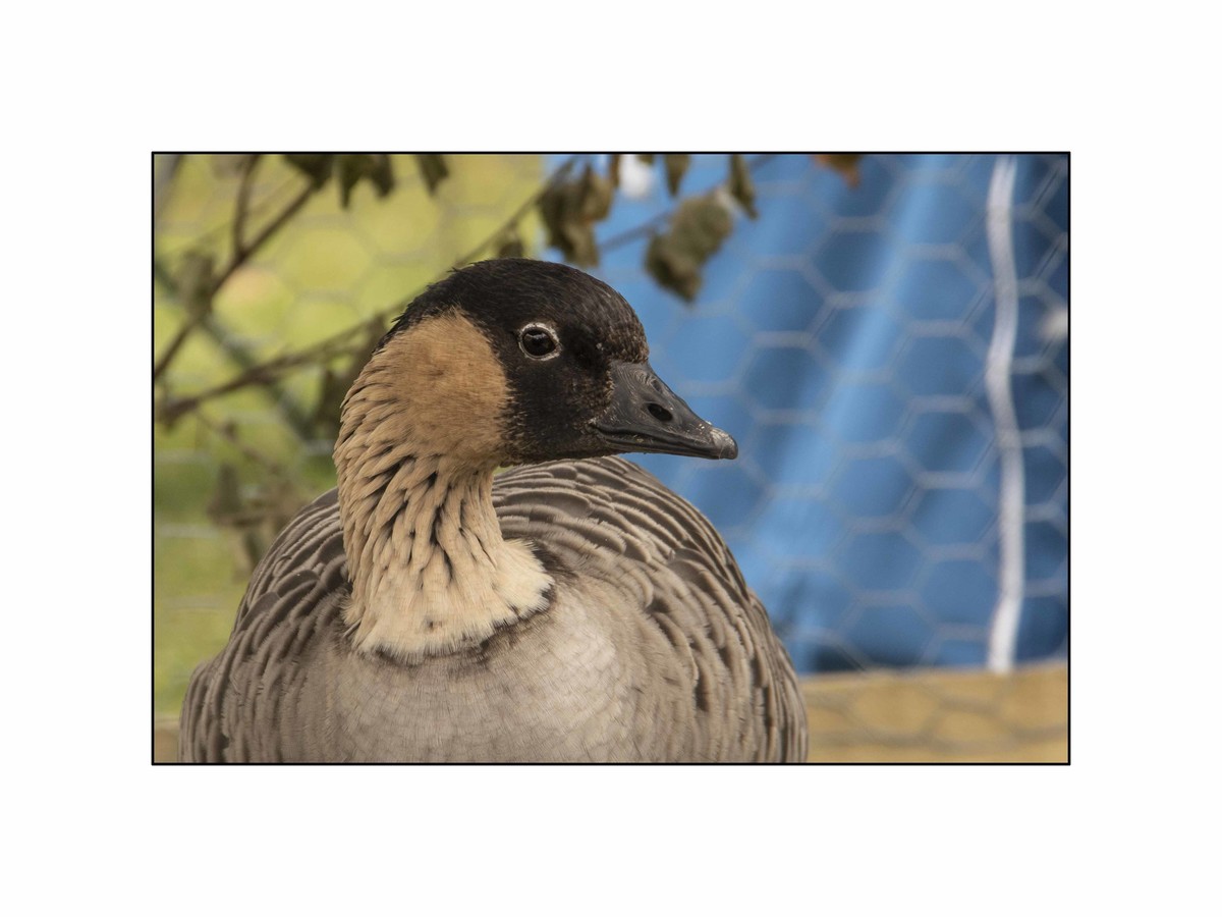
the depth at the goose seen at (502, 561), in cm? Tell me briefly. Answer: Along the camera's viewing axis, the goose seen at (502, 561) is 58.5 cm out.
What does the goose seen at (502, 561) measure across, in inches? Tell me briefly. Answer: Measured across, the goose seen at (502, 561) comes to 7.1 in.
